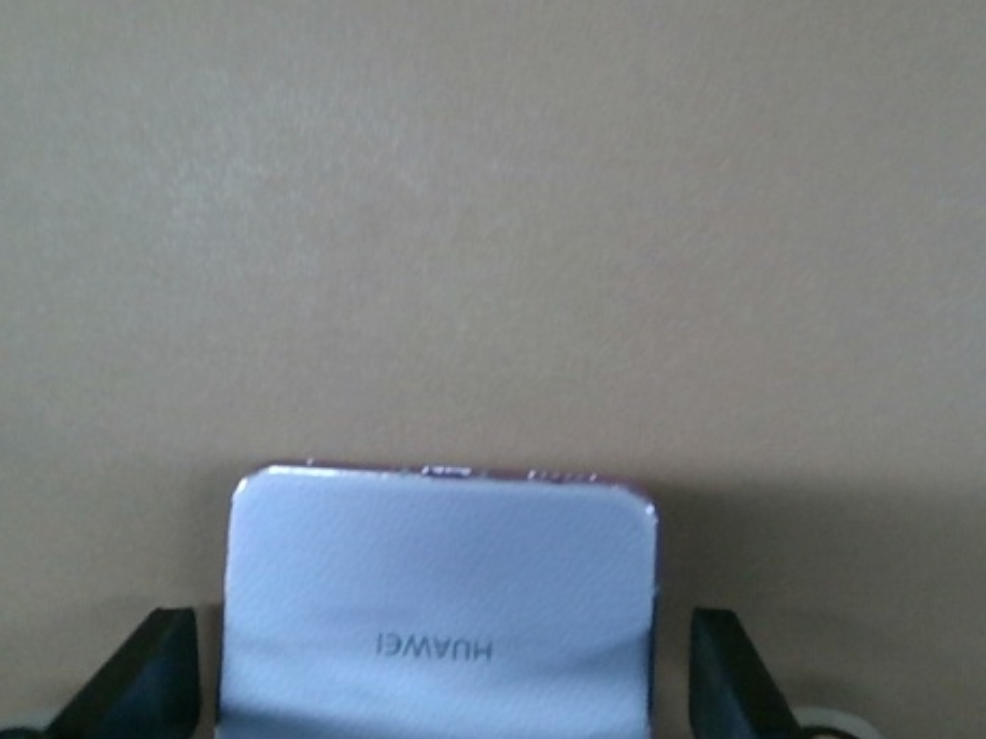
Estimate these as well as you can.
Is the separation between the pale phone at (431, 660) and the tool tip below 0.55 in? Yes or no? No
